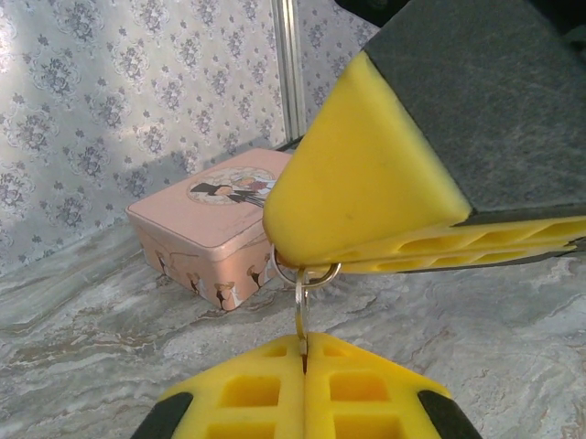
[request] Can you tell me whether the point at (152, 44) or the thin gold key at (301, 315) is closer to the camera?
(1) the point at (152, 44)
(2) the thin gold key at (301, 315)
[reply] (2)
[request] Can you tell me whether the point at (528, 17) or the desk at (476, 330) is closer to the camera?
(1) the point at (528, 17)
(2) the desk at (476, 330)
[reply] (1)
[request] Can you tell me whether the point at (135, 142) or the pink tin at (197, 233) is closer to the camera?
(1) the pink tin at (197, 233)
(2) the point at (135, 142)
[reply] (1)
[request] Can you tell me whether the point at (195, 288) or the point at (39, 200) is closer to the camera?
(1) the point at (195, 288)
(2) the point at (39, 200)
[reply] (1)
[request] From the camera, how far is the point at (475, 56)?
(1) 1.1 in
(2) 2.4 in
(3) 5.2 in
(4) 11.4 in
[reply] (2)
